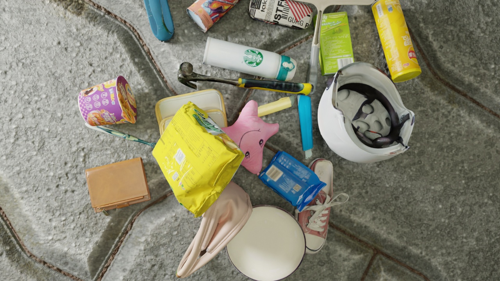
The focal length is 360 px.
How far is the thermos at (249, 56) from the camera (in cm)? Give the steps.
Opposite edges: (204, 50), (295, 71)
Physical size parallel to the image plane ~ 22.8 cm
Size in pixels = sqrt((295 - 204)**2 + (71 - 50)**2) = 93 px
Depth = focal length * physical size / size in pixels = 360 * 22.8 / 93 = 88.3 cm
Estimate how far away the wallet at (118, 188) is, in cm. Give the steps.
Opposite edges: (88, 191), (146, 178)
Physical size parallel to the image plane ~ 13.9 cm
Size in pixels = sqrt((146 - 88)**2 + (191 - 178)**2) = 59 px
Depth = focal length * physical size / size in pixels = 360 * 13.9 / 59 = 84.8 cm
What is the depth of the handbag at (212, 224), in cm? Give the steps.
Opposite edges: (246, 192), (177, 277)
Physical size parallel to the image plane ~ 24.4 cm
Size in pixels = sqrt((246 - 177)**2 + (277 - 192)**2) = 109 px
Depth = focal length * physical size / size in pixels = 360 * 24.4 / 109 = 80.6 cm
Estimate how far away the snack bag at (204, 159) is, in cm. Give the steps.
Opposite edges: (165, 129), (224, 188)
Physical size parallel to the image plane ~ 17.4 cm
Size in pixels = sqrt((224 - 165)**2 + (188 - 129)**2) = 83 px
Depth = focal length * physical size / size in pixels = 360 * 17.4 / 83 = 75.5 cm
